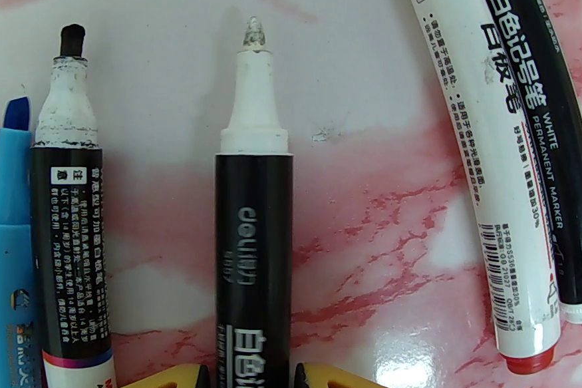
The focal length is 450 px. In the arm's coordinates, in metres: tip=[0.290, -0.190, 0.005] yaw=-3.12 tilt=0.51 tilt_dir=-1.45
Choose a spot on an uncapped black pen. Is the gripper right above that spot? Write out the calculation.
Uncapped black pen: at (254, 243)
Where the gripper would land: (226, 366)
Error right in the picture ≈ 0.007 m
Error up in the picture ≈ 0.031 m
Picture right, in the arm's axes = (cos(yaw), sin(yaw)) = (cos(-3.12), sin(-3.12)) = (-1.000, -0.022)
Picture up, in the arm's axes = (-sin(yaw), cos(yaw)) = (0.022, -1.000)
Move = error right × picture right + error up × picture up = 0.007 × (-1.000, -0.022) + 0.031 × (0.022, -1.000) = (-0.006, -0.031) m
New position = tip + move = (0.290, -0.190) + (-0.006, -0.031) = (0.284, -0.221) m
Distance to move = √((-0.006)² + (-0.031)²) = 0.032 m
Lined up (within 0.02 m)? 0.032 ≥ 0.02, so no
